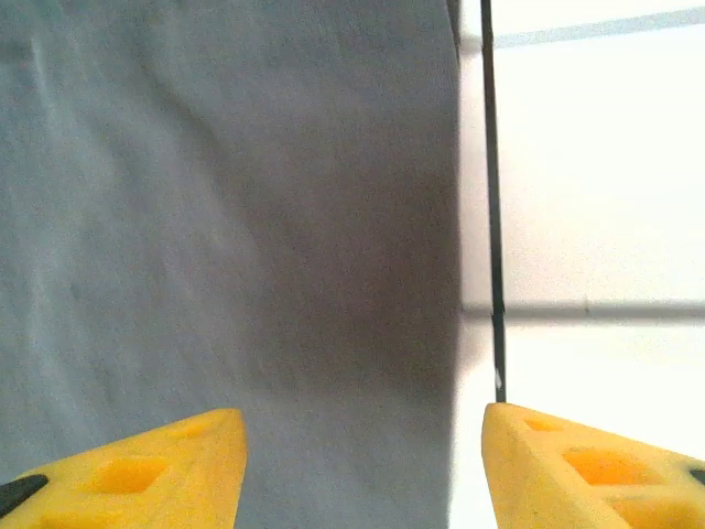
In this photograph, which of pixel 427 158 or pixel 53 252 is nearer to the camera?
pixel 427 158

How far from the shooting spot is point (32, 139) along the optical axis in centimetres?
19.1

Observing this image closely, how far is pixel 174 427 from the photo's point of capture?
8.1 centimetres

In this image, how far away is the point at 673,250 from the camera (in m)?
0.140

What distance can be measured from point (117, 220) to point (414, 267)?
12.4 cm

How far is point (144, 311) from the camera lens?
175mm

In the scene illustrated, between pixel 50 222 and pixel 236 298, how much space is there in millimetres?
96

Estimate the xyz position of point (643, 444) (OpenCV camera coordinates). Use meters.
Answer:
(0.047, 0.028, 0.070)

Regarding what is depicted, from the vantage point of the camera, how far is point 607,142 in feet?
0.487

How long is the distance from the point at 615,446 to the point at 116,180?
0.625 feet

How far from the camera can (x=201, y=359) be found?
0.546 ft

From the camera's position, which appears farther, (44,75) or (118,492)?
(44,75)

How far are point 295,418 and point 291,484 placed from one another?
0.076ft

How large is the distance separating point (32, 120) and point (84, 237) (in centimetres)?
6.0

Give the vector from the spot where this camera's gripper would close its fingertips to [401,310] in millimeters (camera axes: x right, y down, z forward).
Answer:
(15, -20, 59)

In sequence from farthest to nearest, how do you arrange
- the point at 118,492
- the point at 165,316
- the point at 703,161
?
1. the point at 165,316
2. the point at 703,161
3. the point at 118,492

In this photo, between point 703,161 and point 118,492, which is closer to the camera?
point 118,492

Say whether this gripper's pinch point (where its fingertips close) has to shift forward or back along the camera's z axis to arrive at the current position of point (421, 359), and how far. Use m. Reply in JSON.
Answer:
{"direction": "forward", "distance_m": 0.057}

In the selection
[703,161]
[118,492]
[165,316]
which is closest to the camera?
[118,492]

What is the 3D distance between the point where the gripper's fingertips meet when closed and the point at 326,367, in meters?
0.062

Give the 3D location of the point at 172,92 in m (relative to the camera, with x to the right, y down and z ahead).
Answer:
(-0.072, -0.071, 0.173)

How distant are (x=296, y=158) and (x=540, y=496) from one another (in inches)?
5.25

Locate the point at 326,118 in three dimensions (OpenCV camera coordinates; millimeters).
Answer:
(-10, -57, 163)

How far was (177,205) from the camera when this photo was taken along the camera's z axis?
0.174 m

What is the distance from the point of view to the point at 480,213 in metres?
0.155

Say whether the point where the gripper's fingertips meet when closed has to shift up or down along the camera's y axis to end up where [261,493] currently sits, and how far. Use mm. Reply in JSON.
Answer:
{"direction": "down", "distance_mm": 46}

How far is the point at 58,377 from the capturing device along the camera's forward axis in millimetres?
184
